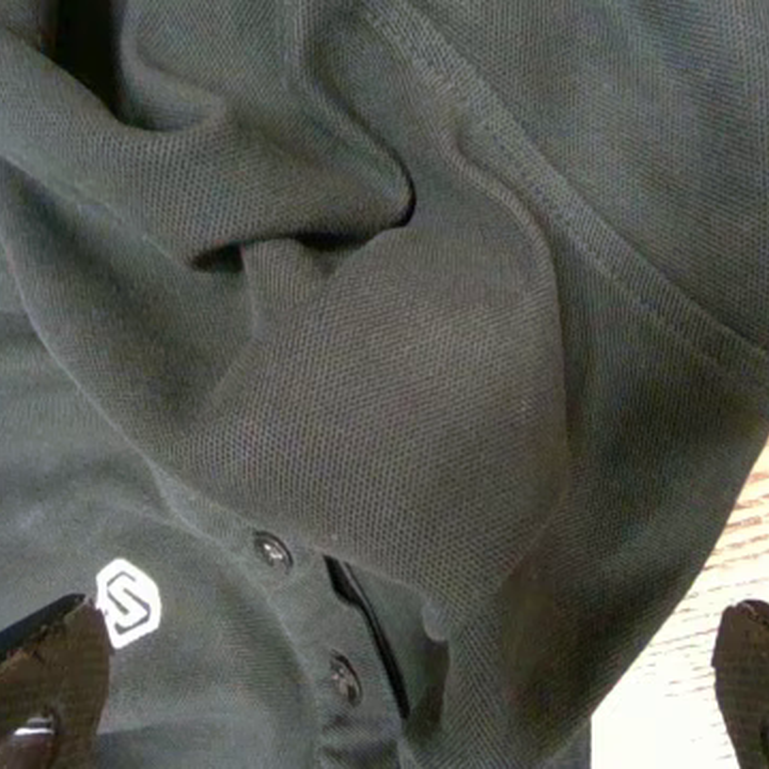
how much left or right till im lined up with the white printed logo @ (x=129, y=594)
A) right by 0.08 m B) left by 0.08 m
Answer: B) left by 0.08 m
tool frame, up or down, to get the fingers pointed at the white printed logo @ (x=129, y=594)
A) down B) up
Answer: A) down
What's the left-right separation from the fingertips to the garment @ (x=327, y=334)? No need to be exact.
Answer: left by 0.02 m
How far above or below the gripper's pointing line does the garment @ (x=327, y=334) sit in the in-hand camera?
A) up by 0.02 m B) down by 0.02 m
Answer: A) up by 0.02 m
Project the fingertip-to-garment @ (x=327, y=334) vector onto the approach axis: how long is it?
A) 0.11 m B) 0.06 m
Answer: B) 0.06 m
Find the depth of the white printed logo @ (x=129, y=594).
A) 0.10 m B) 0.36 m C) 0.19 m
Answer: C) 0.19 m
